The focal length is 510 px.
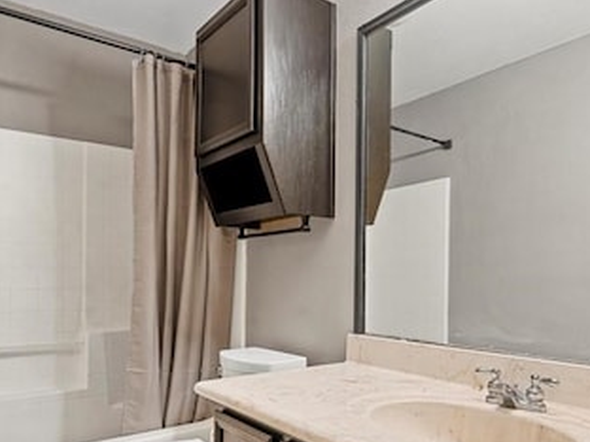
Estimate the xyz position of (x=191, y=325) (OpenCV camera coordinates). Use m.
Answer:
(-0.46, 0.50, 2.41)

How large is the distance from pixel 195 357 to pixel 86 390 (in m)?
0.77

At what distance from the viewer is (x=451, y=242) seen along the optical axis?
146cm

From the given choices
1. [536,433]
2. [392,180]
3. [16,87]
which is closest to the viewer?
[536,433]

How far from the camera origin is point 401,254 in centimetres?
162

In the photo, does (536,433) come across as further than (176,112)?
No

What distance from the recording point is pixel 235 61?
1998 mm

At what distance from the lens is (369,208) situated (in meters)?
1.76

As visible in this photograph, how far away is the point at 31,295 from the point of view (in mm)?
2682

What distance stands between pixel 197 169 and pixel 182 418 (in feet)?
3.72

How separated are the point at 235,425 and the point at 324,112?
116 cm

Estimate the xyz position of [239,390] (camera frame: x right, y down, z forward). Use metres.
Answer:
(-0.14, 0.44, 1.30)

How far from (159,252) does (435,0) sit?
155 centimetres

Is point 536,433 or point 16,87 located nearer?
point 536,433

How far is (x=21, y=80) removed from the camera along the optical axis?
280 centimetres

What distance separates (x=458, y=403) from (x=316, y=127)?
113 centimetres

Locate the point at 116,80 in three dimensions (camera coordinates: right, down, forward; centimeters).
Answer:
(-94, -75, 303)

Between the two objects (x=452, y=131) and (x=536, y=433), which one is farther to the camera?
(x=452, y=131)

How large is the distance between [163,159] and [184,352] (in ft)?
2.90

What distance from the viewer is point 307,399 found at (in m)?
1.19

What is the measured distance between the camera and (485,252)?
1346 millimetres

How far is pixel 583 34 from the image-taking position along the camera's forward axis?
3.86 feet

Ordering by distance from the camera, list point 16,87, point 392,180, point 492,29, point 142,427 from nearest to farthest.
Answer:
point 492,29 → point 392,180 → point 142,427 → point 16,87
